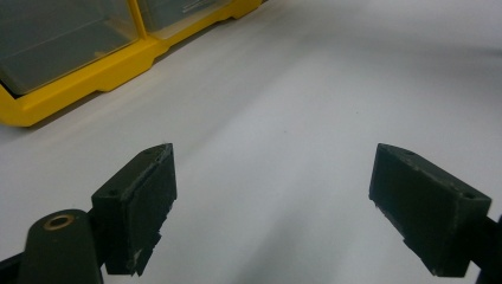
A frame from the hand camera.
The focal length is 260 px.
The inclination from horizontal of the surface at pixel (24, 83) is 81°.
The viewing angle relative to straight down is 38°.
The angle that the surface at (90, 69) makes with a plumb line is 80°.
